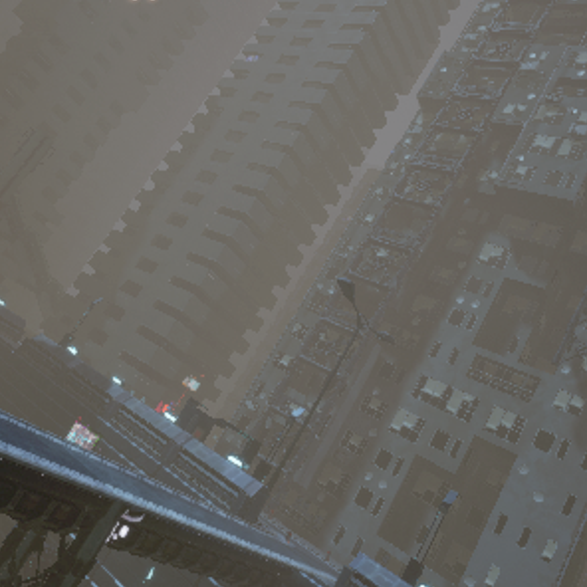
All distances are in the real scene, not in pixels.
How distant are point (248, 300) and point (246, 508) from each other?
37.9 m

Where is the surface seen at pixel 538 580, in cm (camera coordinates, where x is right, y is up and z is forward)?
(1424, -1665, 3975)

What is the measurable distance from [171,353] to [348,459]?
24.0 metres

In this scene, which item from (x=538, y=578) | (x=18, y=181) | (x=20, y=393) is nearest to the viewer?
(x=538, y=578)

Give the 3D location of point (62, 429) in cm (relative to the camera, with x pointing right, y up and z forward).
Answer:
(-1527, -877, 4177)

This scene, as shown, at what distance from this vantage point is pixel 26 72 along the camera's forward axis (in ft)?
241

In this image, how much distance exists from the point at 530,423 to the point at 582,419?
3124 millimetres

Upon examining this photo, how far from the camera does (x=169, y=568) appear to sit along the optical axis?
112ft

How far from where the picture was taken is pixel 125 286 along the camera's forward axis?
221 feet

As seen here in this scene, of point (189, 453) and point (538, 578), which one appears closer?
point (189, 453)

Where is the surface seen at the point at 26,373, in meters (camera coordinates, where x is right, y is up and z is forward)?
(-19.52, -5.71, 45.83)

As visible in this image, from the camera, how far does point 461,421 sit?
45888 mm

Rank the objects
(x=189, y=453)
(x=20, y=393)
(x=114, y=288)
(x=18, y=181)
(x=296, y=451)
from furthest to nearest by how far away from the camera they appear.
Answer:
(x=114, y=288), (x=18, y=181), (x=296, y=451), (x=20, y=393), (x=189, y=453)

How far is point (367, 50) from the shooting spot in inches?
2824

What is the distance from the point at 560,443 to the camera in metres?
42.7

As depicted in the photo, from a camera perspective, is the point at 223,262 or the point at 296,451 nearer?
the point at 296,451

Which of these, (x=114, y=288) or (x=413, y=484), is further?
(x=114, y=288)

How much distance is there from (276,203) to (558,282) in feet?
97.2

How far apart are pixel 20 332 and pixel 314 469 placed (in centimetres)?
2786

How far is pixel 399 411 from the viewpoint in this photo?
48.2 meters

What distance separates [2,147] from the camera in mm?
73846

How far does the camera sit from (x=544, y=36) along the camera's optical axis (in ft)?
198

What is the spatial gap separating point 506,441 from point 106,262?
4601 cm
